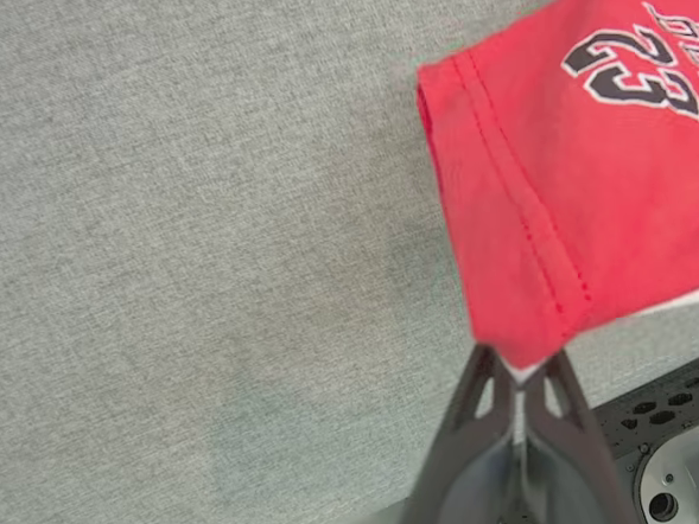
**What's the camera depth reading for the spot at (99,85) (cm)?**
22.5

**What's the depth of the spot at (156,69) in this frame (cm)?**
22.4

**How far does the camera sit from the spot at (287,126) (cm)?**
22.5

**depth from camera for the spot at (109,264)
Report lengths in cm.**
23.0

